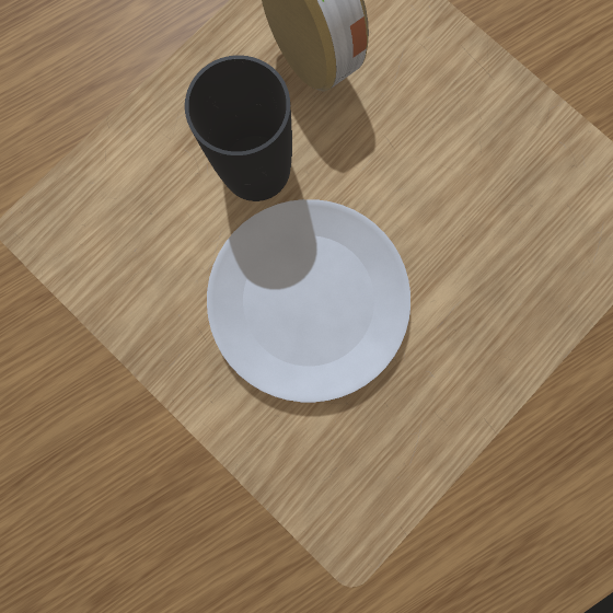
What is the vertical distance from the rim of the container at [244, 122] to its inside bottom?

about 0.077 meters

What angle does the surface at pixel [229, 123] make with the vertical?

about 3 deg

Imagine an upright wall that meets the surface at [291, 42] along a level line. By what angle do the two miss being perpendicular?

about 90 deg

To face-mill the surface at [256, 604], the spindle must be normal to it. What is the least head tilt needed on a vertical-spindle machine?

about 0 deg

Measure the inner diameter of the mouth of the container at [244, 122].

about 0.056 meters

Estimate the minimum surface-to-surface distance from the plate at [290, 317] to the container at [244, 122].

about 0.010 meters

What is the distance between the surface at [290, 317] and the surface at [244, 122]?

about 0.148 meters

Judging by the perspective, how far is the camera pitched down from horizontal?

about 85 deg

